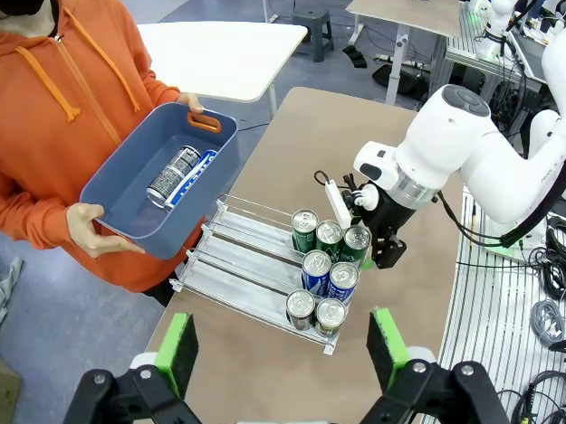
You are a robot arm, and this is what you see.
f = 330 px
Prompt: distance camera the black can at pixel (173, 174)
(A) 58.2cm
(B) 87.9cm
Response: A

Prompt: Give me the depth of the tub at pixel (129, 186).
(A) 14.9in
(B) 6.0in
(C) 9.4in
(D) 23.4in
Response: D

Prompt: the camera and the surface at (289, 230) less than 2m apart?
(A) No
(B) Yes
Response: B

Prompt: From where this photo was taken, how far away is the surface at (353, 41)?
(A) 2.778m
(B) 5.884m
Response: A

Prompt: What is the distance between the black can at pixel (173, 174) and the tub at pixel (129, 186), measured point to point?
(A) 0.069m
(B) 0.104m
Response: B

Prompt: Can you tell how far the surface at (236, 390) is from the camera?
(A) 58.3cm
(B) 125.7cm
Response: A

